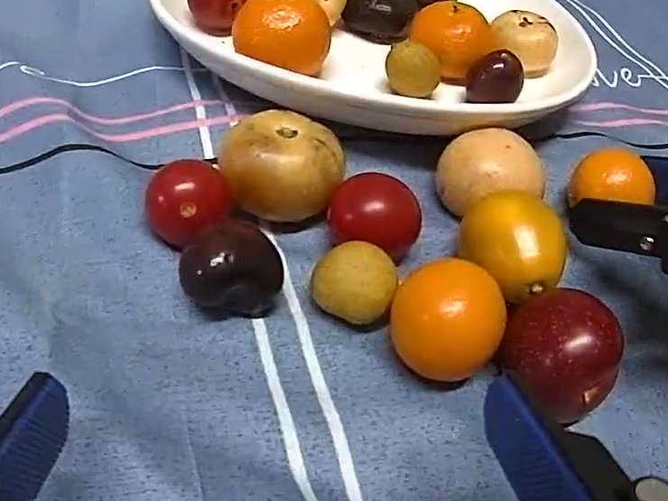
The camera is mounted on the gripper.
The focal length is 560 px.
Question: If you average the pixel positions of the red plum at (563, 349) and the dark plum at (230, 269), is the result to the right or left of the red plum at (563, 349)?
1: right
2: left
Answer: 2

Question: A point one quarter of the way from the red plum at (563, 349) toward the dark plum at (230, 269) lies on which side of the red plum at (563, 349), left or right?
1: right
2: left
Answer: 2

